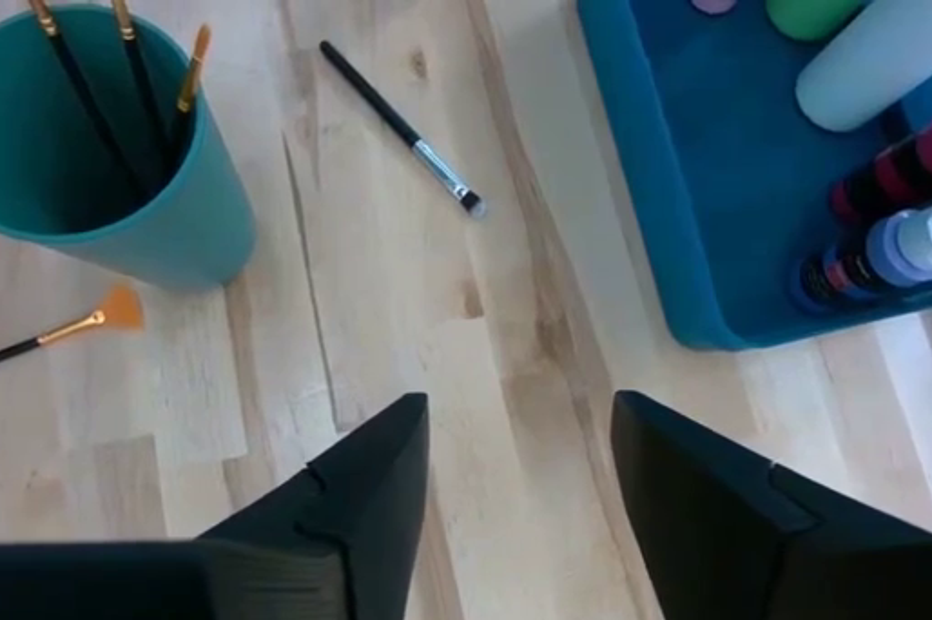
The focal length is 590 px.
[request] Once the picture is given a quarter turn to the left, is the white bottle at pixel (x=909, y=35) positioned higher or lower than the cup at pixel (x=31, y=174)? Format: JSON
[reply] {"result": "higher"}
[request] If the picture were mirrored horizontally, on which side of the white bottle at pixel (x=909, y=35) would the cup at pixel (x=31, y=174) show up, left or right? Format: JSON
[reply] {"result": "right"}
